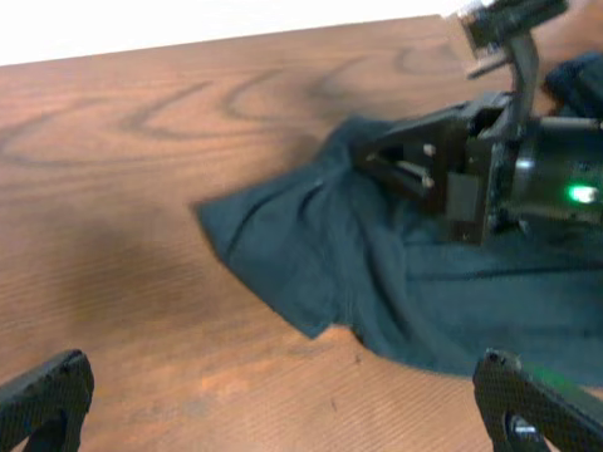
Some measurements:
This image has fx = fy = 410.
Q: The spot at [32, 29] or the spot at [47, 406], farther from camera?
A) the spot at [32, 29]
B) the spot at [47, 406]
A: A)
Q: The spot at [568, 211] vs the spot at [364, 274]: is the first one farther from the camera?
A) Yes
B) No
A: B)
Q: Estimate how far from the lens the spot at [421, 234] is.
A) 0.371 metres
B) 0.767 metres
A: A)
